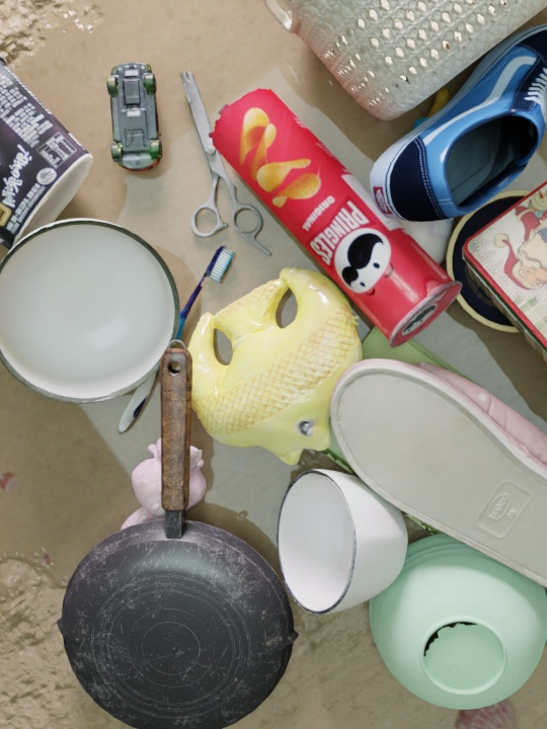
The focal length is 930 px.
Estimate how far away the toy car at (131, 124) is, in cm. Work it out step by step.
Edge pixels: (131, 62), (138, 171)
Physical size across the line of sight ≈ 9.3 cm
Apparent size = √((138 − 131)² + (171 − 62)²) = 109 px
Distance = focal length × physical size ÷ apparent size = 930 × 9.3 ÷ 109 = 79.3 cm
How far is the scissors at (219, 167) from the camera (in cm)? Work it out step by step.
Edge pixels: (181, 74), (270, 253)
Physical size across the line of sight ≈ 17.3 cm
Apparent size = √((270 − 181)² + (253 − 74)²) = 200 px
Distance = focal length × physical size ÷ apparent size = 930 × 17.3 ÷ 200 = 80.4 cm
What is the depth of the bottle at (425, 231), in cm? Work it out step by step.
Edge pixels: (445, 87), (427, 252)
Physical size across the line of sight ≈ 13.8 cm
Apparent size = √((445 − 427)² + (252 − 87)²) = 166 px
Distance = focal length × physical size ÷ apparent size = 930 × 13.8 ÷ 166 = 77.3 cm
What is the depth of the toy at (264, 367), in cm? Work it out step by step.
Edge pixels: (293, 267), (292, 465)
Physical size across the line of sight ≈ 16.4 cm
Apparent size = √((293 − 292)² + (465 − 267)²) = 198 px
Distance = focal length × physical size ÷ apparent size = 930 × 16.4 ÷ 198 = 77.0 cm
